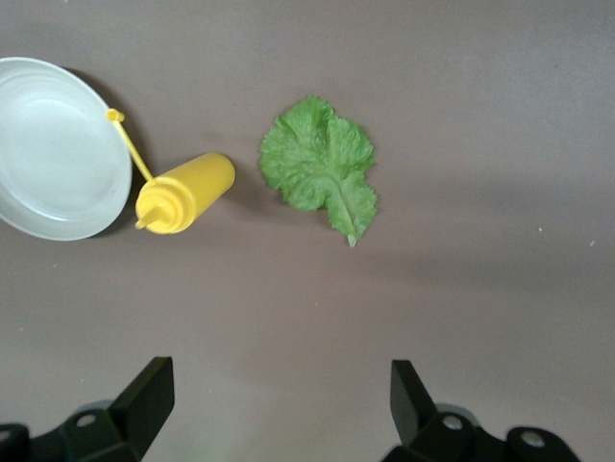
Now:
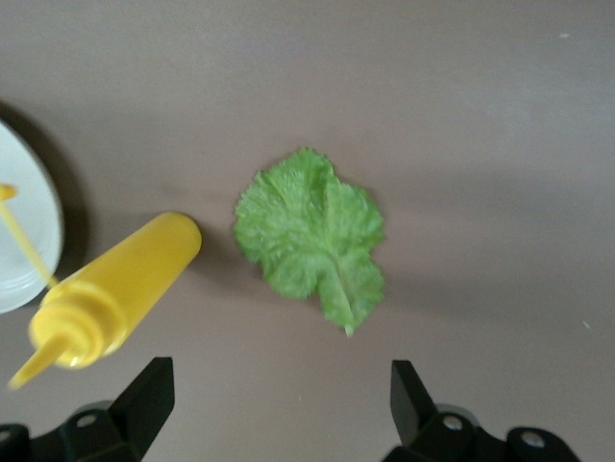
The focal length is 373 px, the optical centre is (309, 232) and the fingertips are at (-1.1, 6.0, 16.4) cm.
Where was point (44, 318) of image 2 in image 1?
[147, 198]
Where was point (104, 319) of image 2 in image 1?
[183, 201]
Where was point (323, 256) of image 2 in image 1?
[328, 178]
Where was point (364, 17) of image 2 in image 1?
out of view
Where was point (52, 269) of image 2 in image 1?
[123, 201]
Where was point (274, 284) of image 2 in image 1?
[291, 202]
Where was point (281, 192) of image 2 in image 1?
[294, 130]
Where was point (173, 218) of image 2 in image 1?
[212, 156]
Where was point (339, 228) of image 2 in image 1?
[340, 156]
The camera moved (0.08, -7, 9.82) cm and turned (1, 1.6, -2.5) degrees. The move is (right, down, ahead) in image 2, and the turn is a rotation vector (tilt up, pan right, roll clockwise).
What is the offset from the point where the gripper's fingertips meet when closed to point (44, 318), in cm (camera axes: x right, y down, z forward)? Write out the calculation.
Match in image 1: (147, 198)
Lens distortion: small
Corrected for the turn = (147, 198) rotated by (-1, -1.6, 2.5) degrees = (136, 197)
Parallax in y = 197 - 318 = -121 px
Pixels from centre = 197 - 232 = -35 px
Depth = (focal length * move down - pixels from centre * move ahead) / parallax = (373 * (-7) - (-35) * 9.82) / (-121) = (-2611 - (-343.7)) / (-121) = -2267.3 / (-121) = 18.7 cm
Right of the camera: about -13.4 cm
Down from the camera: about 4.4 cm
From the fingertips = (right, down, depth) - fingertips = (-13.4, 4.4, 18.7) - (-1.1, 6.0, 16.4) = (-12.3, -1.6, 2.3) cm
Between the fingers? no
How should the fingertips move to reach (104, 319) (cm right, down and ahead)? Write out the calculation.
Match in image 1: (183, 201)
Lens distortion: small
Corrected for the turn = (183, 201) rotated by (-1, -1.6, 2.5) degrees = (173, 202)
Parallax in y = 202 - 319 = -117 px
Pixels from centre = 202 - 232 = -30 px
Depth = (focal length * move down - pixels from centre * move ahead) / parallax = (373 * (-7) - (-30) * 9.82) / (-117) = (-2611 - (-294.6)) / (-117) = -2316.4 / (-117) = 19.8 cm
Right of the camera = (x - centre x) * depth / focal length = (104 - 309) * 19.8 / 373 = -10.9 cm
Down from the camera = (y - centre y) * depth / focal length = (319 - 232) * 19.8 / 373 = 4.6 cm
From the fingertips = (right, down, depth) - fingertips = (-10.9, 4.6, 19.8) - (-1.1, 6.0, 16.4) = (-9.8, -1.4, 3.4) cm
Between the fingers? no
